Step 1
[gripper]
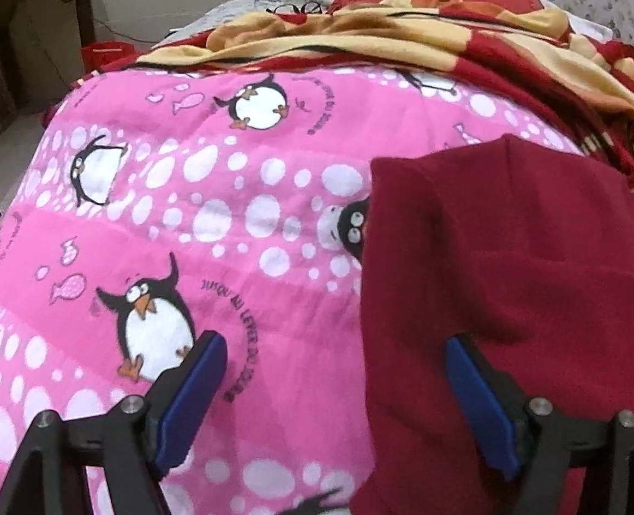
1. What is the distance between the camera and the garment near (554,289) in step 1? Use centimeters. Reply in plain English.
I'd estimate 12.3 cm.
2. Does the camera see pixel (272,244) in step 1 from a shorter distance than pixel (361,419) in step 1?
no
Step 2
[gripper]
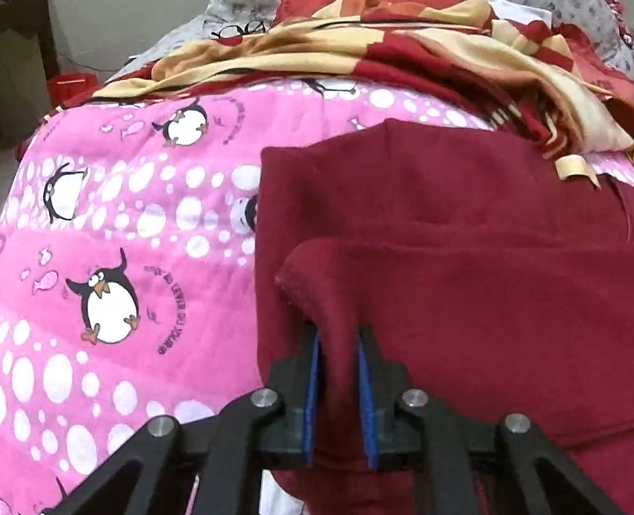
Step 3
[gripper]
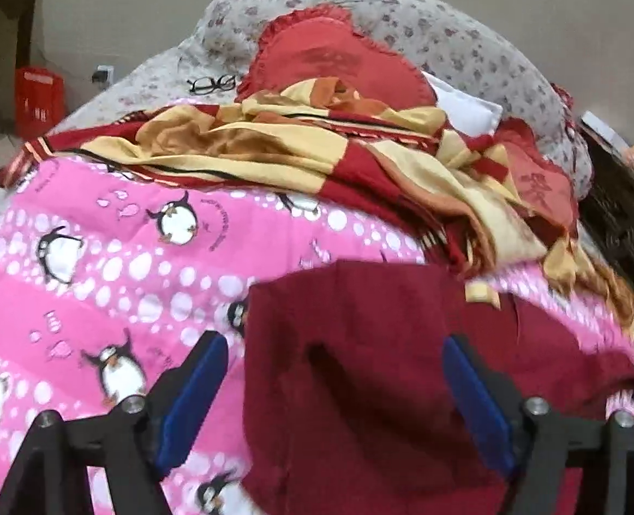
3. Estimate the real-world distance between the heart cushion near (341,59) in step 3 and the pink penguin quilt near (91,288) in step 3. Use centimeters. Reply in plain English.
My estimate is 59.0 cm.
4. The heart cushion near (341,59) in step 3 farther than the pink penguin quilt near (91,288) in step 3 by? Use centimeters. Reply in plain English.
Around 36.2 cm, I think.
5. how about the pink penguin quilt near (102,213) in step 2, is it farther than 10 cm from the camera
yes
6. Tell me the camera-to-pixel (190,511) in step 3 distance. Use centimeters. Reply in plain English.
Close to 15.2 cm.
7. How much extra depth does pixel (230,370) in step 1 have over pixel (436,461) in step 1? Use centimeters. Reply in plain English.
My estimate is 2.8 cm.
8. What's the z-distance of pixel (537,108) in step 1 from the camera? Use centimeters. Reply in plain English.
It's 18.8 cm away.
